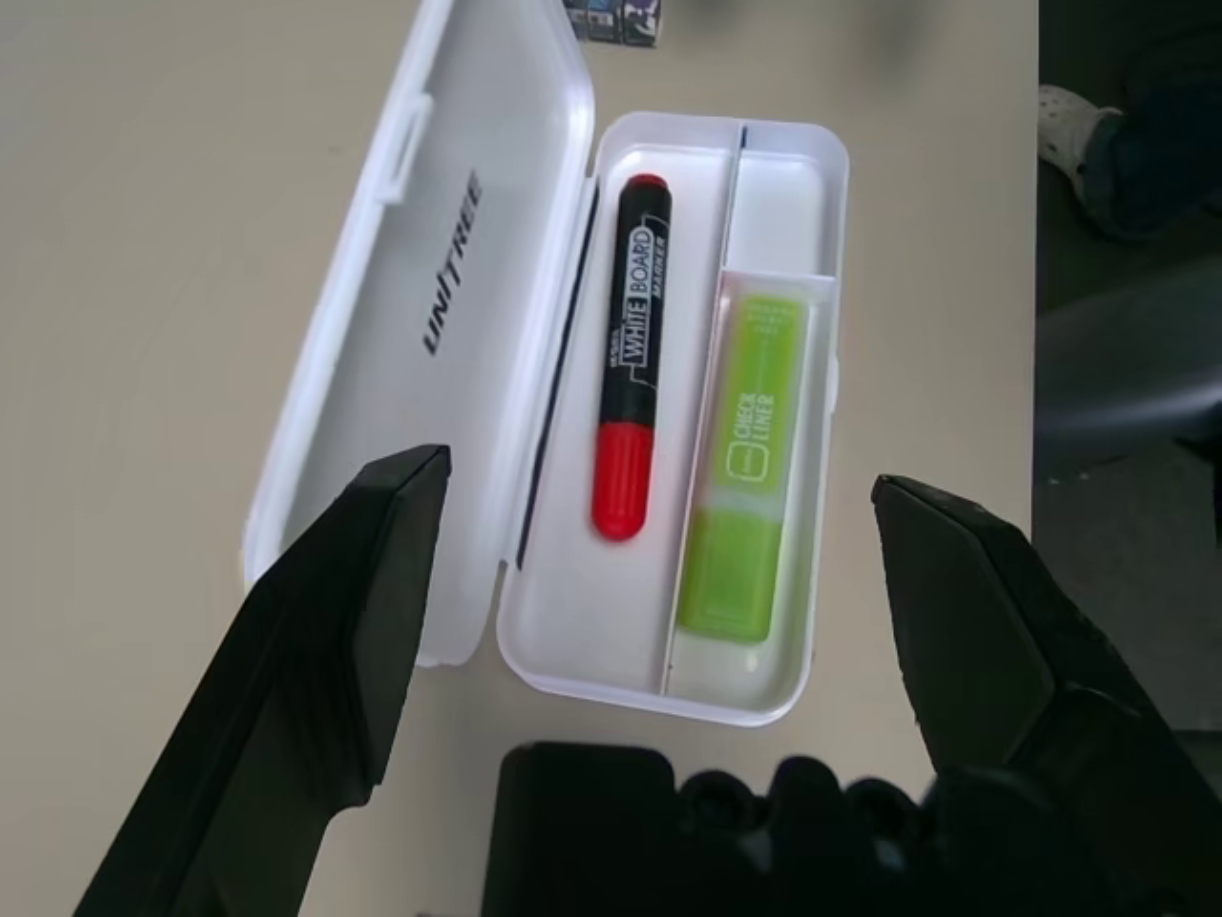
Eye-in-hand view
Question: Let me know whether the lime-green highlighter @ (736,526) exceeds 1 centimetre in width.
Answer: Yes

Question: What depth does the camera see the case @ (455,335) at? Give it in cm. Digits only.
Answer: 20.3

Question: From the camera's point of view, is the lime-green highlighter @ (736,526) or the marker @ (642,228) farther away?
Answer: marker

